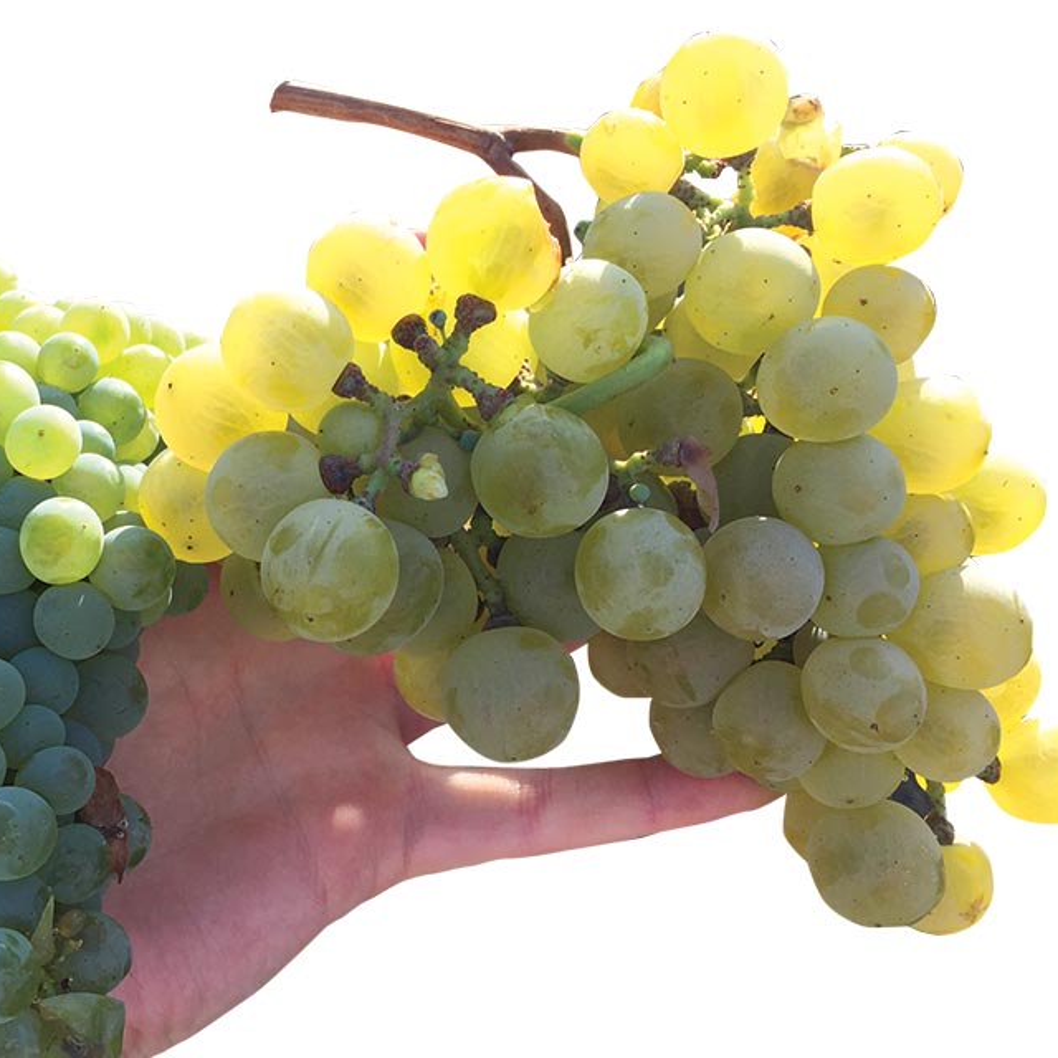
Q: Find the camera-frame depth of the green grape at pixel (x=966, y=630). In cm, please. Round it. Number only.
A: 21
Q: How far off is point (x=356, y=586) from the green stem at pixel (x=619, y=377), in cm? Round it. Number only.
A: 5
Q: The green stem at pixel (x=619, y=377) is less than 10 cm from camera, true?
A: no
